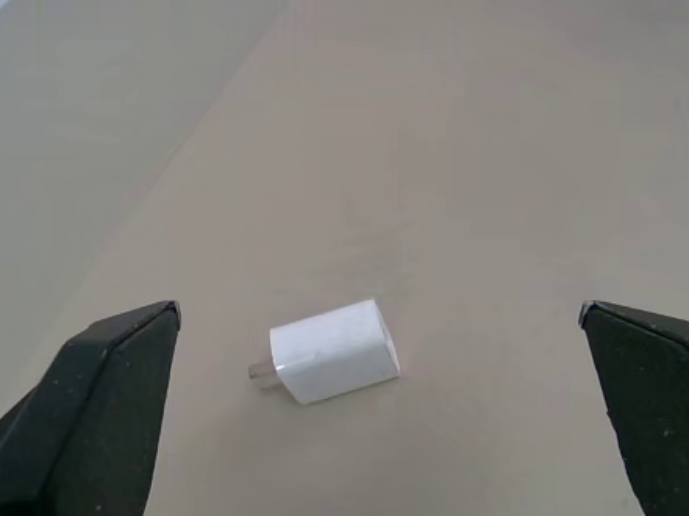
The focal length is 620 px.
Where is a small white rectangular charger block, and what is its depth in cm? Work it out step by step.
Position in the image: (339, 352)
Endpoints: (309, 317), (333, 397)
Span in the image = √((333 - 309)² + (397 - 317)²) = 84 px
True span ≈ 3.0 cm
Distance from the camera = focal length · true span / span in the image = 620 · 3.0 / 84 = 22.1 cm
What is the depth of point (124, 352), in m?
0.077
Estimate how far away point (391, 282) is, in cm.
26.1
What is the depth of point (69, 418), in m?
0.063
